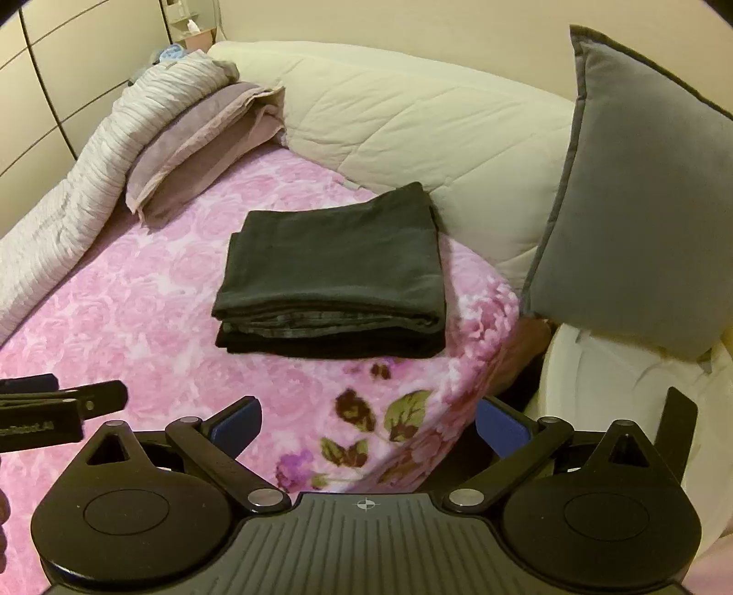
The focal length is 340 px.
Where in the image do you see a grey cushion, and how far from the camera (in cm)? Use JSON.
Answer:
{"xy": [642, 192], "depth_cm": 30.3}

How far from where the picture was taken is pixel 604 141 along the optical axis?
306 millimetres

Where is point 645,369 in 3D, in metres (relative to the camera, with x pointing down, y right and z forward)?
(0.087, 0.455, 0.424)

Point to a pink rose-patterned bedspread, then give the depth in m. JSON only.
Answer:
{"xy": [138, 311], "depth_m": 0.592}

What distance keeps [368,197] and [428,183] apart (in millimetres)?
164

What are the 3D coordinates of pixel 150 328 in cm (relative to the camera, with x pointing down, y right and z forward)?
(2.3, -42.6, 56.6)

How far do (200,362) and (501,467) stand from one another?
54.7cm

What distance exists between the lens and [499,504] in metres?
0.057

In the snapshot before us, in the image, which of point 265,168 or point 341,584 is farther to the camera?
point 265,168

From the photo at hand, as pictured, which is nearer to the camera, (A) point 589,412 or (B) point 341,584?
(B) point 341,584

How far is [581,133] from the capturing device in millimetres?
327

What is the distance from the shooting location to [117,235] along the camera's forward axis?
2.431 feet

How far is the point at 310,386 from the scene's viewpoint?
47.7 centimetres

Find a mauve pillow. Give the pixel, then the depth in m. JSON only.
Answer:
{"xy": [200, 142], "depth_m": 0.698}

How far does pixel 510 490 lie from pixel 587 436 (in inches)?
1.40

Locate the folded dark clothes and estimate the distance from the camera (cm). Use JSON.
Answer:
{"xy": [335, 270], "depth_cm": 51.2}

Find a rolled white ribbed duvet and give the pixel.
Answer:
[92, 170]

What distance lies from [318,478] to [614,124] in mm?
583

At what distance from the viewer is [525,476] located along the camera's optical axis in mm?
64

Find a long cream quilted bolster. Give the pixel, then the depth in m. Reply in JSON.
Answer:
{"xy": [412, 137], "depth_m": 0.556}

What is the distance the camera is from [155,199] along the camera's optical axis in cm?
70.1

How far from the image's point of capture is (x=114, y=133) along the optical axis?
2.006 ft

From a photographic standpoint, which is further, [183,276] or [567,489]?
[183,276]
